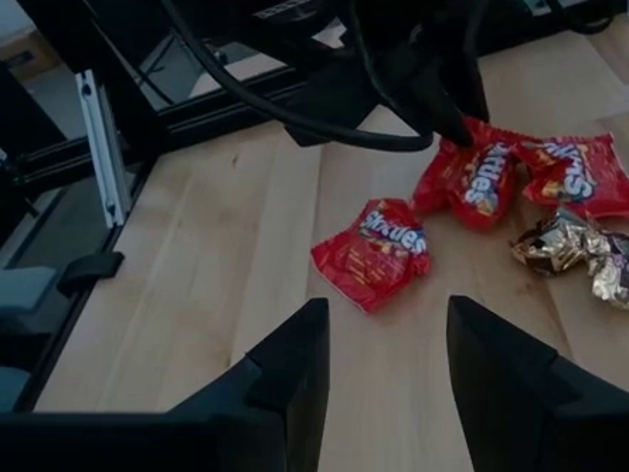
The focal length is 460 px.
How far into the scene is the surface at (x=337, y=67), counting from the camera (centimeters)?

Somewhere near 24.5 cm.

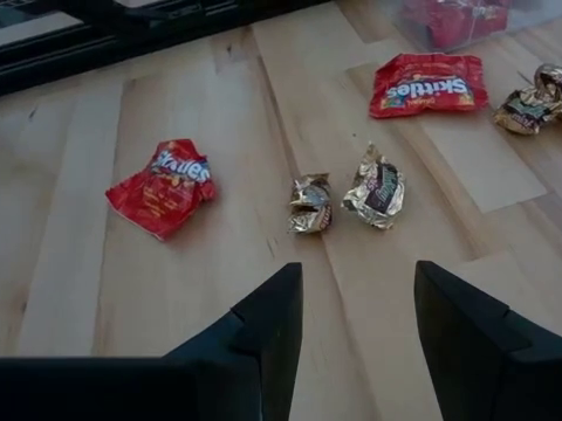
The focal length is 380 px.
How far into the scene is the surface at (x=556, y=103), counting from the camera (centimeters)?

Somewhere near 22.5 cm.

